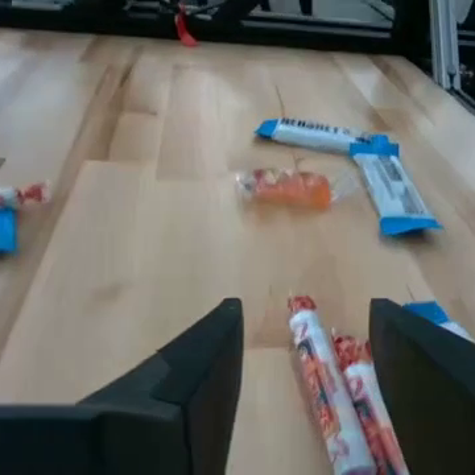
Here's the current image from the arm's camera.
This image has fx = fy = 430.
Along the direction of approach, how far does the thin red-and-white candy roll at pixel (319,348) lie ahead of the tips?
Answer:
Approximately 0.037 metres.
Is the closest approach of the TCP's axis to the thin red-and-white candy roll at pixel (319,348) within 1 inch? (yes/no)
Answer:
no
